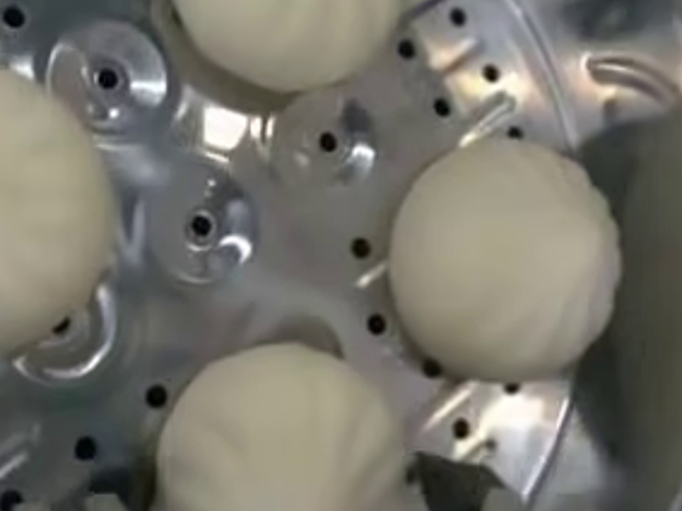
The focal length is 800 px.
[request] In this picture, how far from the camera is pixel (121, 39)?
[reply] 23.8 centimeters.
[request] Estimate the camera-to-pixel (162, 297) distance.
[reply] 23.4 centimeters.
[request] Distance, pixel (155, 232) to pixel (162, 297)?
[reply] 2.0 centimeters.
